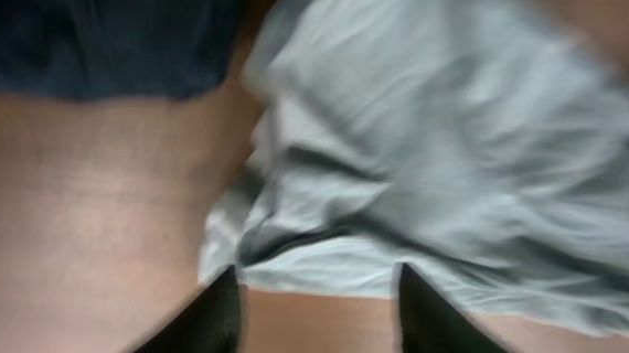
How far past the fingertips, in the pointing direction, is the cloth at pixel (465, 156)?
about 0.115 meters
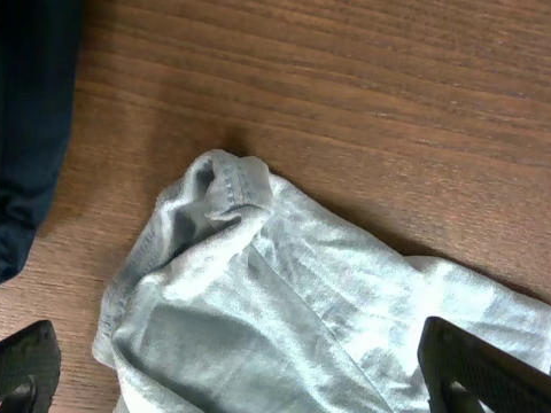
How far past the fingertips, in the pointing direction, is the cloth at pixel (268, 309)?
about 0.054 meters
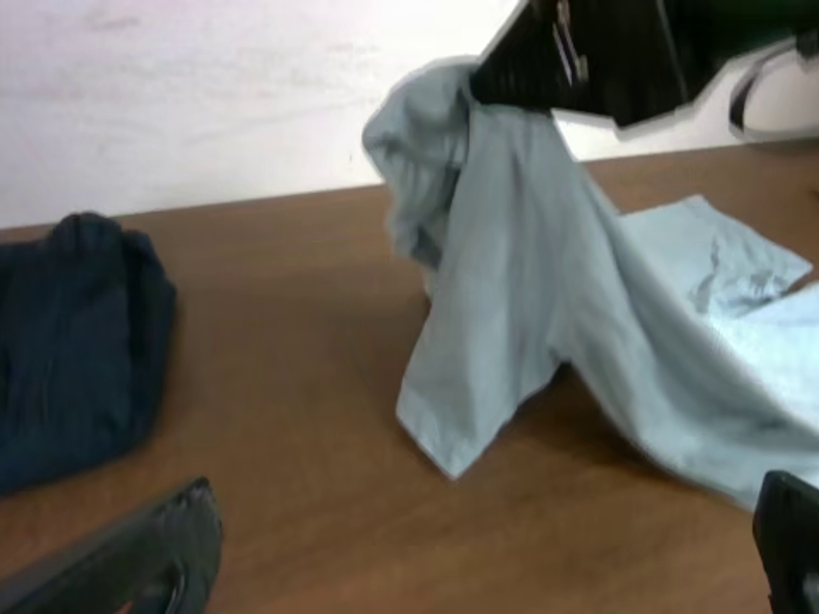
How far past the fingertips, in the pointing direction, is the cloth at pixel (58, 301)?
about 0.258 meters
